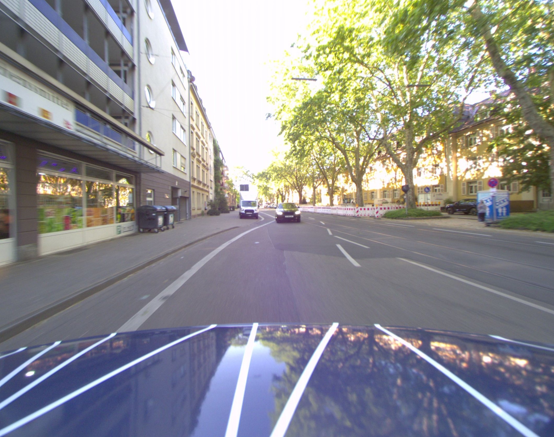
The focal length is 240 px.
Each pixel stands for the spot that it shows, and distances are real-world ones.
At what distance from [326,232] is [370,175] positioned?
143 feet

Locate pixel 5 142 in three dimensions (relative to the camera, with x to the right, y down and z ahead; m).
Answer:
(-6.36, -1.76, 4.85)

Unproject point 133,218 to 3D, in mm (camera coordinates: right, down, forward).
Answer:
(-7415, -2, 11481)

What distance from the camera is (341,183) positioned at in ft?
221

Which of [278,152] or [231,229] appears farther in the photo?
[278,152]

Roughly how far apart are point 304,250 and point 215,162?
39.4 metres

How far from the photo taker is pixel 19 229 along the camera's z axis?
5.28m

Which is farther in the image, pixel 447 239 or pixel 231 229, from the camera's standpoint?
pixel 231 229

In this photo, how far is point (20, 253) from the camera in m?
5.32

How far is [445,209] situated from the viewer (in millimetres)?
29789

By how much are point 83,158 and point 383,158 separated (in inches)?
1931

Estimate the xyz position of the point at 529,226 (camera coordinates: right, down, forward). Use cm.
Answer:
(1242, 36, 1307)

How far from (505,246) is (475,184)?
26.8m

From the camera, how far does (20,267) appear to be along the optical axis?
532cm

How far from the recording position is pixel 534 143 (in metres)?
24.3

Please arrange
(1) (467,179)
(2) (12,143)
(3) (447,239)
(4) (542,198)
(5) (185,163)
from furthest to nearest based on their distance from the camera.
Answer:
(1) (467,179)
(4) (542,198)
(5) (185,163)
(3) (447,239)
(2) (12,143)

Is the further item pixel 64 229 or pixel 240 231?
pixel 240 231

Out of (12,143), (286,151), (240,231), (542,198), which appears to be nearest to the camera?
(12,143)

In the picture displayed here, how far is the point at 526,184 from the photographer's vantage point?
20.8m

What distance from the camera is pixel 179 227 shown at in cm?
1622

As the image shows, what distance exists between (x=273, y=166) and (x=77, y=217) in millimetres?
56227

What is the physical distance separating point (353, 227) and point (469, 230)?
653 cm

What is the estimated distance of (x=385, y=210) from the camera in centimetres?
2691
